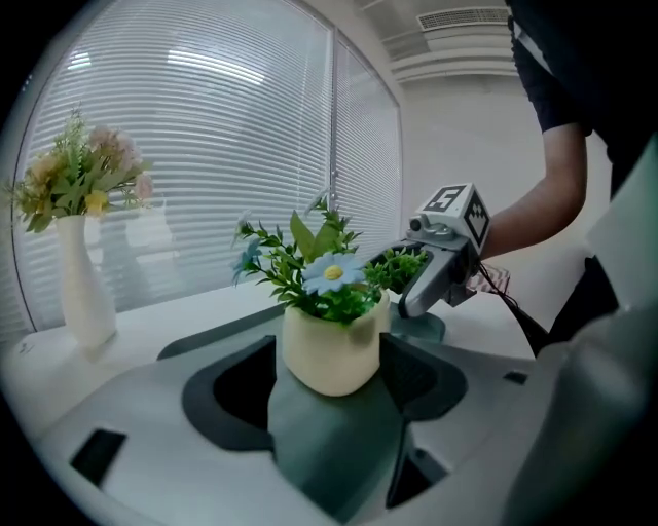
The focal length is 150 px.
Question: the point at [243, 307] vs the point at [408, 183], which is further away
Answer: The point at [408, 183] is deeper.

Question: How far is the point at [367, 120] from me, looking through this camera?
Answer: 76.6 cm, roughly.

Question: Can you tell if the point at [236, 154] is closer to the camera than the point at [432, 259]? (yes/no)
Answer: No.

Question: Quick one: depth of the point at [227, 135]?
Answer: It's 31.1 cm away.

Question: Is the point at [312, 170] in excess of 30 cm from the lens? (yes/no)
Answer: Yes.

